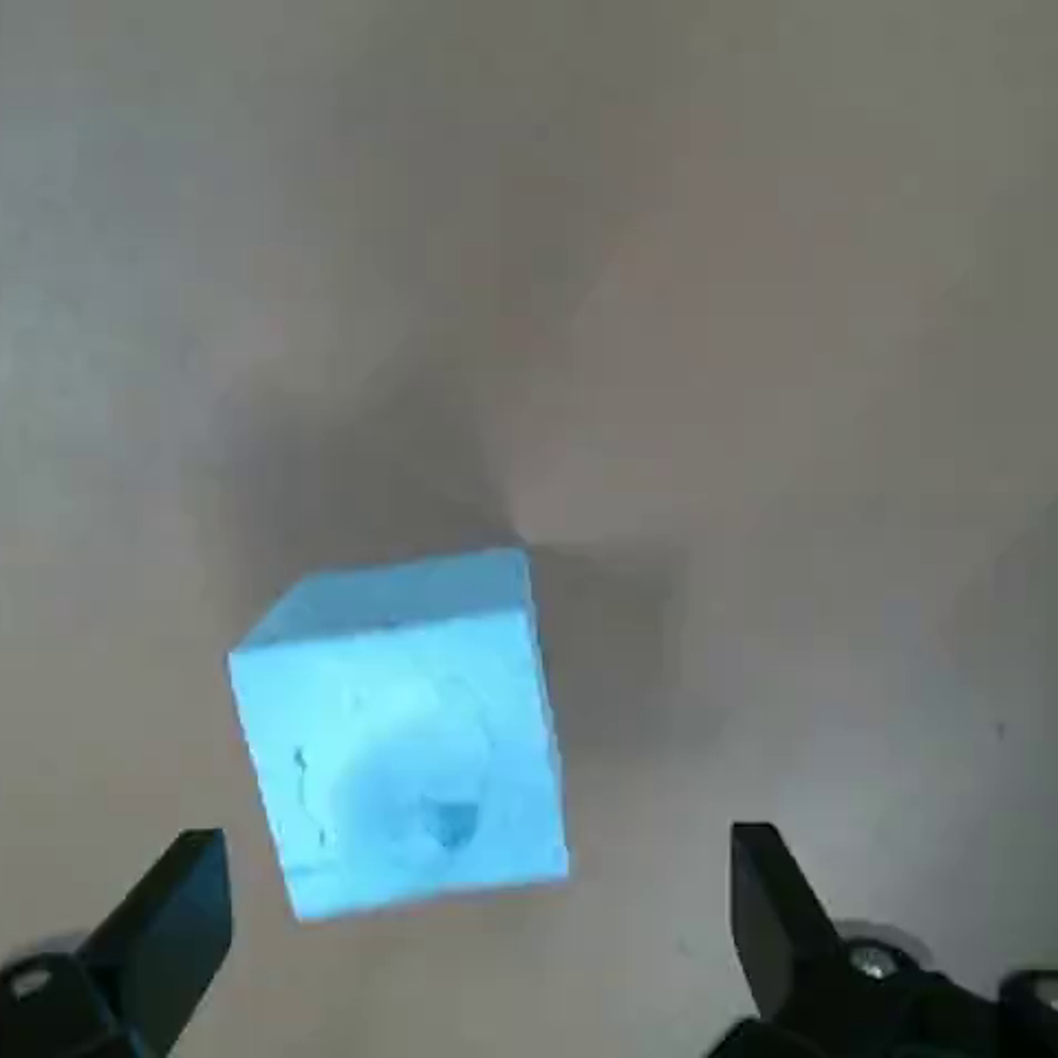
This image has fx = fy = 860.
Q: Estimate the camera's range to the blue block at pixel (386, 684). Answer in a sentence.
A: In camera coordinates, the blue block at pixel (386, 684) has a depth of 6.6in.
Q: Determine whether the blue block at pixel (386, 684) is wider than 1.6in. Write 1 for yes and 0 for no.
A: 1
